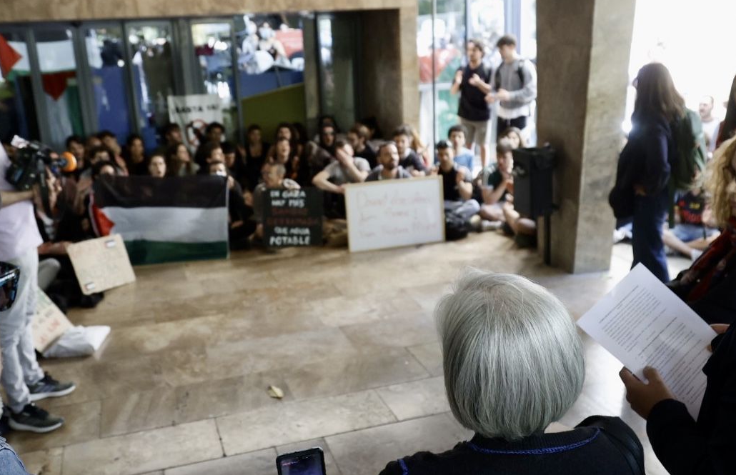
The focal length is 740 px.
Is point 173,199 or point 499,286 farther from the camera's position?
point 173,199

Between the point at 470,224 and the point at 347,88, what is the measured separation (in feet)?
16.5

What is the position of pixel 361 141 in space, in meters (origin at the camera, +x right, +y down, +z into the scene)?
(-0.08, -1.29, 10.19)

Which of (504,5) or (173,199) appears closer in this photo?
(173,199)

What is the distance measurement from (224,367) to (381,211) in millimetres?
3206

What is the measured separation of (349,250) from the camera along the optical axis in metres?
7.70

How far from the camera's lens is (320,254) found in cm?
766

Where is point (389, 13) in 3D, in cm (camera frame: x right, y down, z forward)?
(32, -322, 1095)

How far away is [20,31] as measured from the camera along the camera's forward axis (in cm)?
1093

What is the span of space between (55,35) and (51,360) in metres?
7.41

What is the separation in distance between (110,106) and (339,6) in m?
3.85

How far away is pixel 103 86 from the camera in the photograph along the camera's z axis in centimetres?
1144

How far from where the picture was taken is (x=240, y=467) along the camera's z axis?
3.68 metres

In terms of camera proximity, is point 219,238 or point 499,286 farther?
point 219,238

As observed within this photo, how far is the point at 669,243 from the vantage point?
6.98 metres

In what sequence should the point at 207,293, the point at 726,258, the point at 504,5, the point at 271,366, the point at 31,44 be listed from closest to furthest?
the point at 726,258, the point at 271,366, the point at 207,293, the point at 31,44, the point at 504,5

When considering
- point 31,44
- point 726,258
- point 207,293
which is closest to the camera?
point 726,258

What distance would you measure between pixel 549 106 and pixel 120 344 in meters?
4.14

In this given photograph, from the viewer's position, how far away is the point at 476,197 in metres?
8.83

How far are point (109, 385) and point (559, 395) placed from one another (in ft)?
12.9

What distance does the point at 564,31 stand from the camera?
20.9 ft

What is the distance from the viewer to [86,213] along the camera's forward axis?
294 inches

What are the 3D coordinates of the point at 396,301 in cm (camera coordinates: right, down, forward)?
(24, 52, 609)
